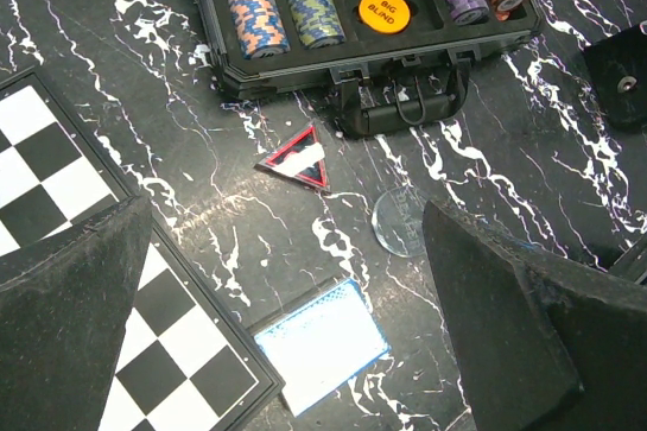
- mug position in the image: not in view
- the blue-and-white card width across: 8.4 cm
